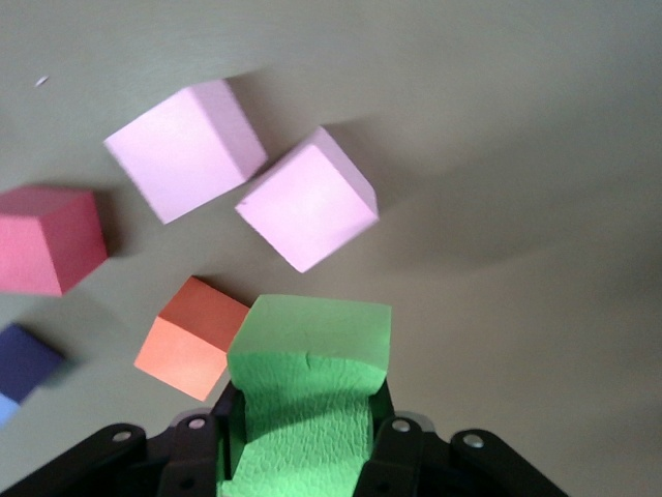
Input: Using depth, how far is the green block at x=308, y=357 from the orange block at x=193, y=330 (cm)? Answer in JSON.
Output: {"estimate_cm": 18.6}
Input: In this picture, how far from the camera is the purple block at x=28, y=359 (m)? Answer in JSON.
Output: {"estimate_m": 0.369}
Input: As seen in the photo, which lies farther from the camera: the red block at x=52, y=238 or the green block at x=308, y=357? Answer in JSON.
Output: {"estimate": "red block"}
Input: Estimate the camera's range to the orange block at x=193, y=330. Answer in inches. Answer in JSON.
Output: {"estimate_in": 11.7}
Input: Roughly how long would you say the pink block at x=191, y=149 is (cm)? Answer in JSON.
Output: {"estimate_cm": 8.4}
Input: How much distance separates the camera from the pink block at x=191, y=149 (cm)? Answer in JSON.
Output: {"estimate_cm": 22.8}
